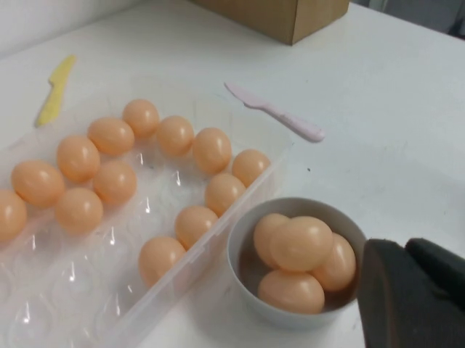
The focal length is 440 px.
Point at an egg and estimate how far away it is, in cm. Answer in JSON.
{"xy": [212, 151], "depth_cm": 45.7}
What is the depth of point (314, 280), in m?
0.343
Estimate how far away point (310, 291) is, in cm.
33.4
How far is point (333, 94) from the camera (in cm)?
60.3
